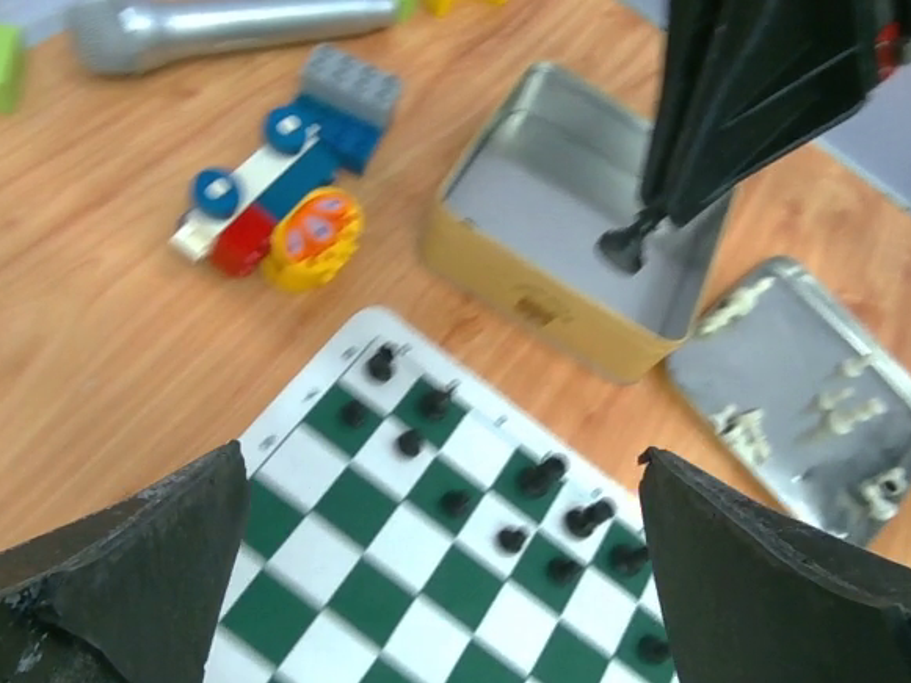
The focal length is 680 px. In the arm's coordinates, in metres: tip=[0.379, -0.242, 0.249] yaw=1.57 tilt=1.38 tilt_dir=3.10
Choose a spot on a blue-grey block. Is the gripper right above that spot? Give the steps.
Blue-grey block: pixel (344, 82)
Spot straight below the gripper: (339, 620)
Offset right in the image ~ -0.031 m
Offset up in the image ~ 0.338 m
Image right, in the arm's axes = (cos(yaw), sin(yaw)) = (cos(1.57), sin(1.57)) = (0.001, 1.000)
Image up, in the arm's axes = (-sin(yaw), cos(yaw)) = (-1.000, 0.001)
Move = offset right * image right + offset up * image up = -0.031 * (0.001, 1.000) + 0.338 * (-1.000, 0.001) = (-0.338, -0.031) m
New position = tip + move = (0.379, -0.242) + (-0.338, -0.031) = (0.041, -0.273) m
Length of the move = sqrt((-0.338)**2 + (-0.031)**2) = 0.339 m
Lined up (within 0.02 m)? 0.339 >= 0.02, so no
